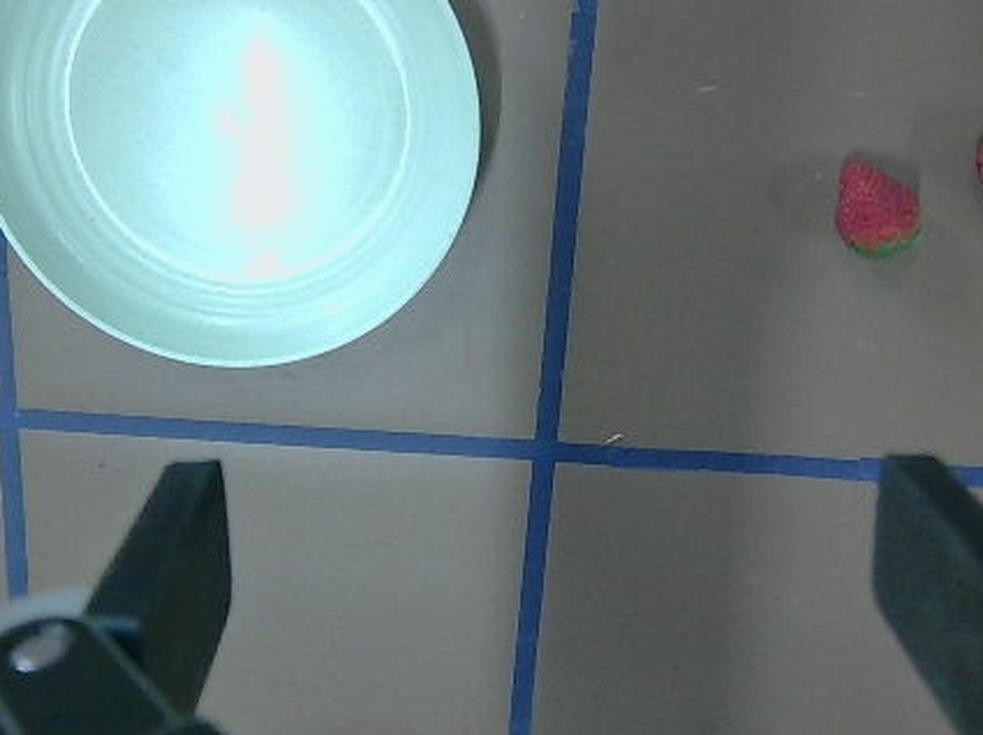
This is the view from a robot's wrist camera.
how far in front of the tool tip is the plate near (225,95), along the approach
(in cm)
Close to 27.7 centimetres.
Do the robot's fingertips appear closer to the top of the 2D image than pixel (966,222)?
No.
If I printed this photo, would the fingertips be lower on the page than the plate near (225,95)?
Yes.
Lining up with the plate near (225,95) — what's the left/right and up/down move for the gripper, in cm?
Adjust 11.5 centimetres to the left and 3.0 centimetres up.
